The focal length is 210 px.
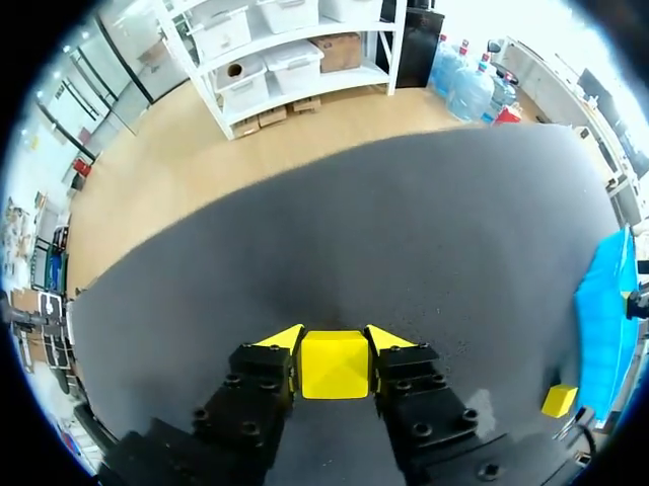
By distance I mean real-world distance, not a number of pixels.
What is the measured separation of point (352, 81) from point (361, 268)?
52.76 inches

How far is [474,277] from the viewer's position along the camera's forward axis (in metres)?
0.134

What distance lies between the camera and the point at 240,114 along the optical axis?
38.57 inches

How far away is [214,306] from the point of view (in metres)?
0.137

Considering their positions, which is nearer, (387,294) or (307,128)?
(387,294)

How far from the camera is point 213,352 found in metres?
0.128

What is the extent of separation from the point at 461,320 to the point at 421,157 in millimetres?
135

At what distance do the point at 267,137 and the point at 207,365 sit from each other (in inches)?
49.69

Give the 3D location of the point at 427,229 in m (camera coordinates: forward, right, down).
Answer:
(0.145, 0.068, -0.013)

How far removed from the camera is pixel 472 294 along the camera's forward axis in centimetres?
13.1

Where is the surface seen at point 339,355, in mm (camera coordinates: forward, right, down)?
(92, 2, 51)

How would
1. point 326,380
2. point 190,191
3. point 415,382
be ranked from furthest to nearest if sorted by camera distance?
point 190,191
point 326,380
point 415,382

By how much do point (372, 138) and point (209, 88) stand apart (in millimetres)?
967

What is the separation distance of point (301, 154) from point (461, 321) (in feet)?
3.617

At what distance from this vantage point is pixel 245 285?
0.460 ft

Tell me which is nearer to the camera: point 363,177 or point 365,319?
point 365,319

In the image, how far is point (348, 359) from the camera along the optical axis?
0.091m

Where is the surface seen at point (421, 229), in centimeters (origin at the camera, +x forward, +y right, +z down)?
(14.5, 6.3, -1.3)

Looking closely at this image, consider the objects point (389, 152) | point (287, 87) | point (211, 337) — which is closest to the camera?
point (211, 337)

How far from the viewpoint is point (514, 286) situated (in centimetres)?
12.9

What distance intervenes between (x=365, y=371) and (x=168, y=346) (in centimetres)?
16.5

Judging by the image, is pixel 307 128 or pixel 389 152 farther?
pixel 307 128

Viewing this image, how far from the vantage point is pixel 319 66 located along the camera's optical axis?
3.149 ft
